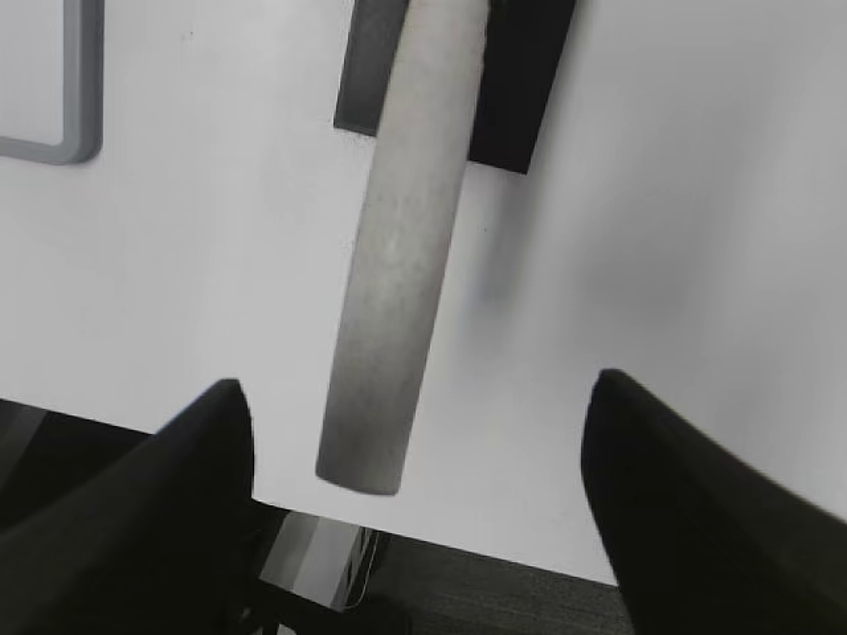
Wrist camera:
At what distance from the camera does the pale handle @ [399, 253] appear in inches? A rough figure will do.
Approximately 5 in
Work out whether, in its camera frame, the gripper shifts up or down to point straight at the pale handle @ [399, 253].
Up
